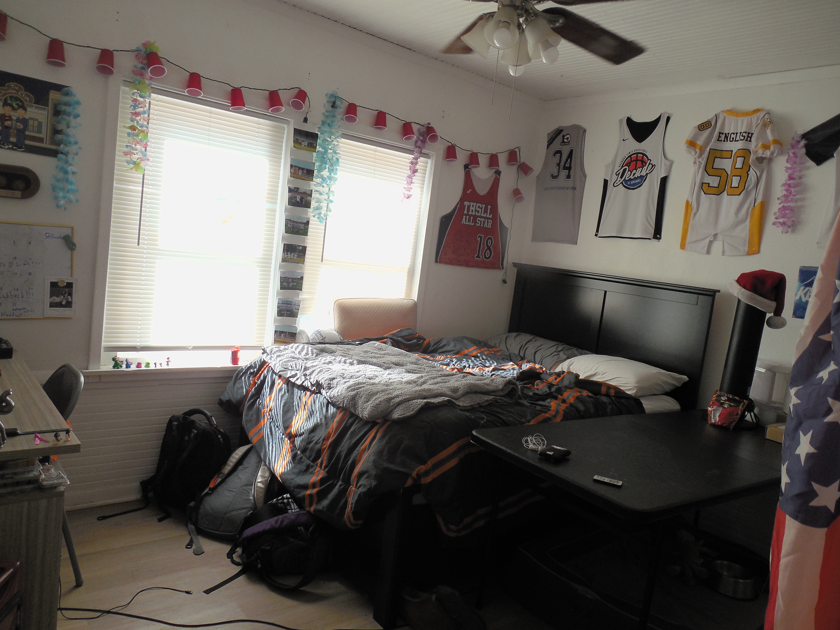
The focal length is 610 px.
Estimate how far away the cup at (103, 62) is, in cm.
263.5
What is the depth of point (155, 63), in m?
2.836
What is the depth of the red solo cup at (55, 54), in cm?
249.8
